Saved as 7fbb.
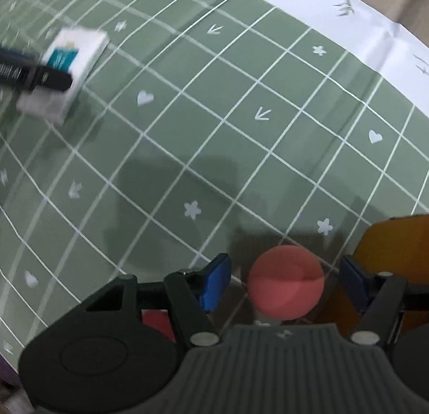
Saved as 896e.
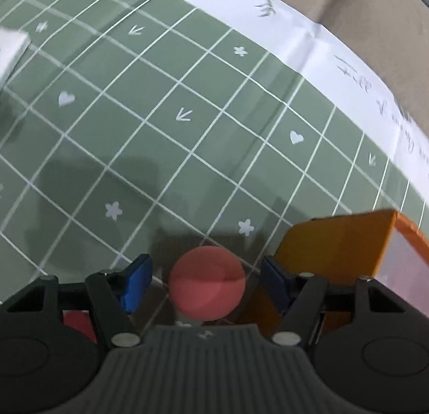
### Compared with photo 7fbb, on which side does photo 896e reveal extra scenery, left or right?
Right.

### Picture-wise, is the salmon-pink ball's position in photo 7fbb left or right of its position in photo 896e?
Right.

